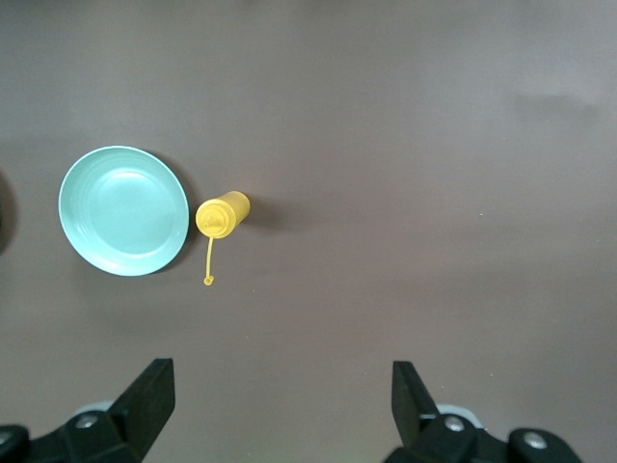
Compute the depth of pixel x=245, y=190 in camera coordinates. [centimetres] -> 57.7 centimetres
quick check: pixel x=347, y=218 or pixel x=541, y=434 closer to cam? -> pixel x=541, y=434
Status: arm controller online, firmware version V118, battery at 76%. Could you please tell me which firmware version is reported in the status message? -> Version V118
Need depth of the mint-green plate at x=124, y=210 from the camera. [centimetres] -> 58.2 centimetres
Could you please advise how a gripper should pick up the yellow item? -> Grip it gently around the sides of its body, avoiding a hard squeeze and keeping clear of the dangling cap strap.
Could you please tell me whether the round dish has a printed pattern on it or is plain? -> The round dish is plain, with a smooth, slightly shiny surface and no printed pattern.
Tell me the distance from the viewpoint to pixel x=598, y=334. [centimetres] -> 62.1 centimetres
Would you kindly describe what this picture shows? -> A light turquoise plate and a yellow squeeze bottle with a tethered cap sit on a plain grey surface, with two black gripper parts visible along the bottom edge.
